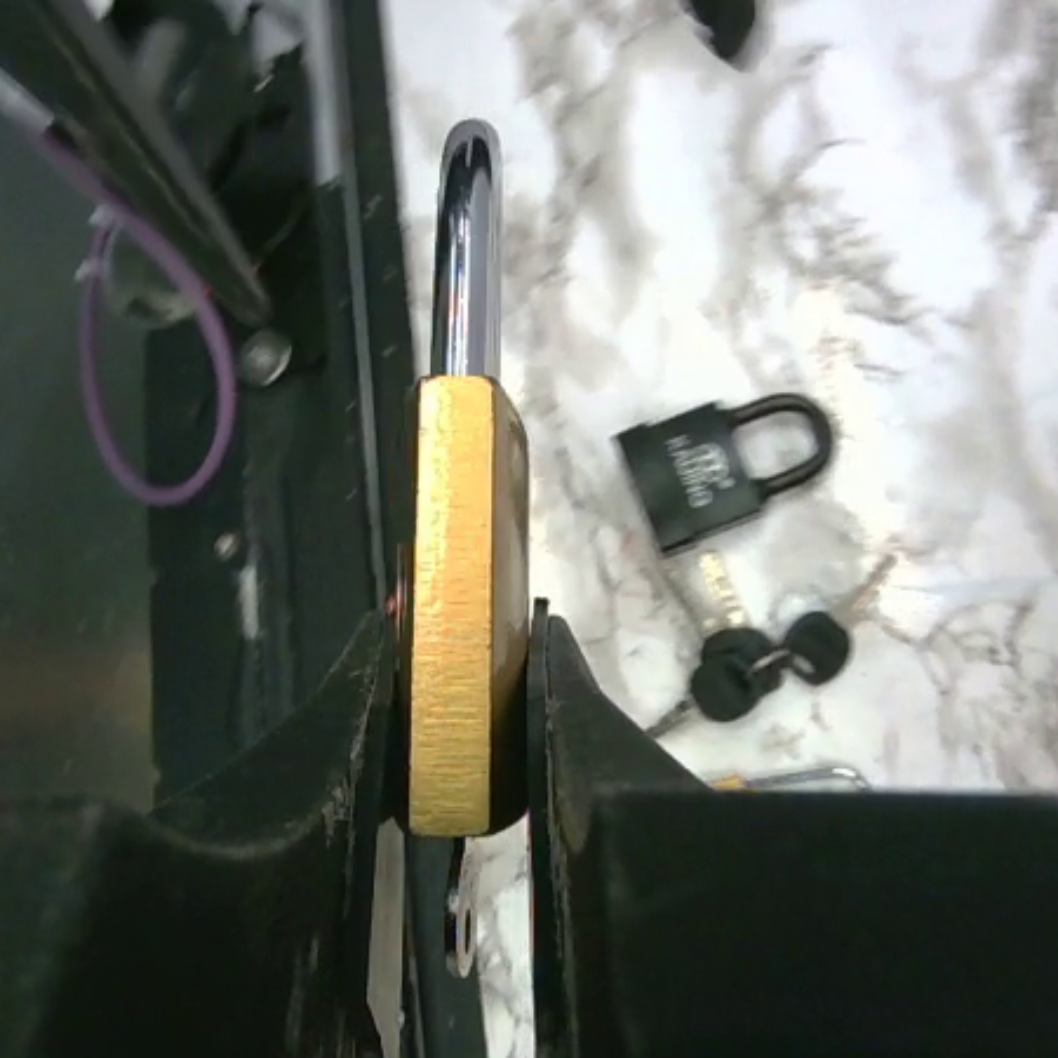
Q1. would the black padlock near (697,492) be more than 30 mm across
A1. yes

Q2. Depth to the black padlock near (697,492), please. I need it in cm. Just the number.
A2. 38.3

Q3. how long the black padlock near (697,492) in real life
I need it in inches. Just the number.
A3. 3.4

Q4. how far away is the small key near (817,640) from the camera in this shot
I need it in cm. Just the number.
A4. 37.5

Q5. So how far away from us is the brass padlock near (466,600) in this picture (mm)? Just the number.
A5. 102

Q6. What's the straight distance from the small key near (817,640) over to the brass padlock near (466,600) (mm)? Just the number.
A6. 305

